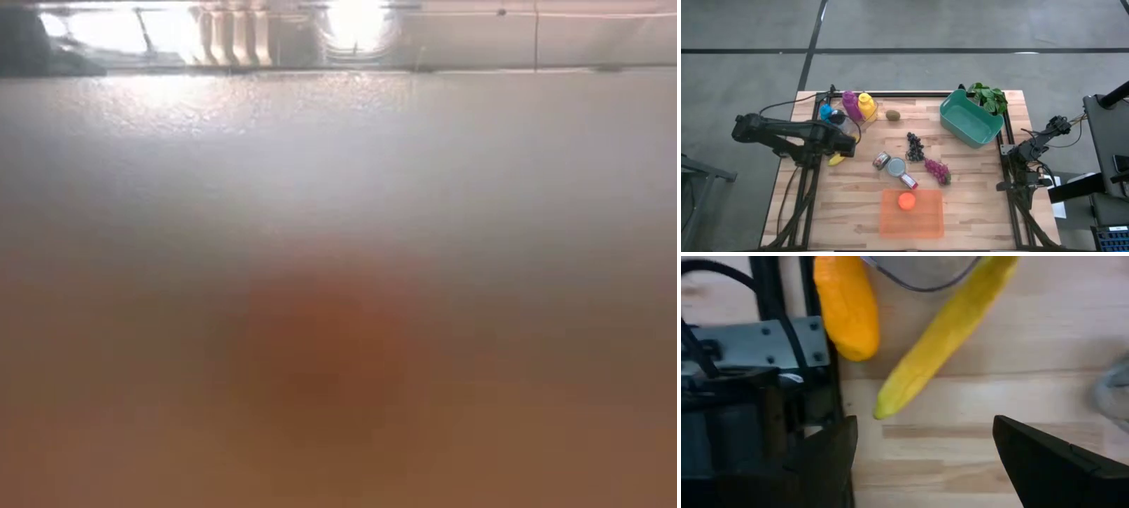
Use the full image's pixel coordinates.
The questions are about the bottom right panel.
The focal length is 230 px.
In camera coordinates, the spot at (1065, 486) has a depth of 6.5cm.
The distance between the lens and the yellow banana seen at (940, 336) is 21.5cm.
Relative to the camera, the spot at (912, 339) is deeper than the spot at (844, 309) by 4.8cm.
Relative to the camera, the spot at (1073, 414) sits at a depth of 23.6cm.
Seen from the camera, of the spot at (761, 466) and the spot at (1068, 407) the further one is the spot at (1068, 407).
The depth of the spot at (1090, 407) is 23.3cm.
